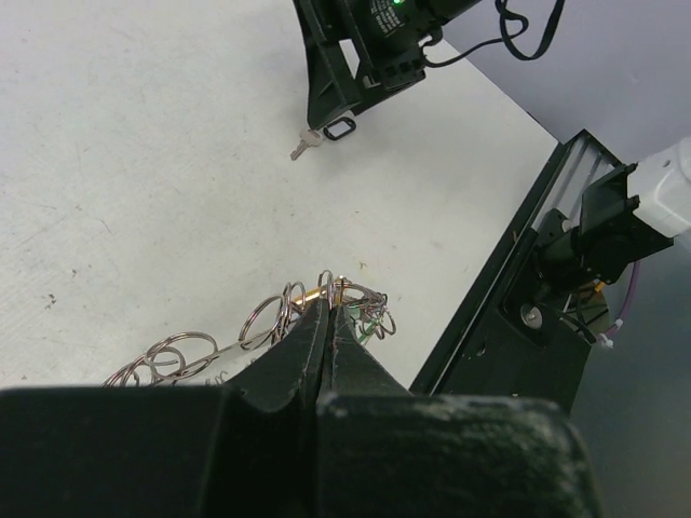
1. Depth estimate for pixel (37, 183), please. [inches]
13.5 in
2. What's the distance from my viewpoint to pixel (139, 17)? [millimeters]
452 mm
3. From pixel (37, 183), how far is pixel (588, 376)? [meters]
0.577 m
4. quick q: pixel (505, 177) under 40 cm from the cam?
Nope
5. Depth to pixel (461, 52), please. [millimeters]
702 mm
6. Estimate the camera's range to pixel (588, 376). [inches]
18.7 in
